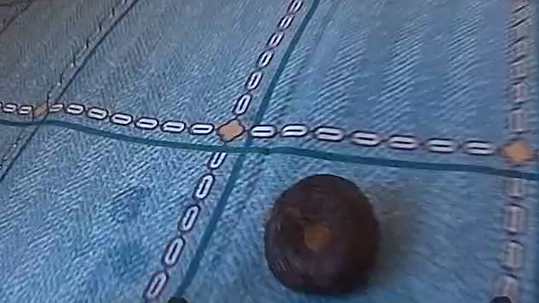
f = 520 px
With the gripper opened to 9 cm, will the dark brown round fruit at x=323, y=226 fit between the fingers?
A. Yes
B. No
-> A.
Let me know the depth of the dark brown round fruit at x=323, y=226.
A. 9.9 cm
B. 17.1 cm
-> B.
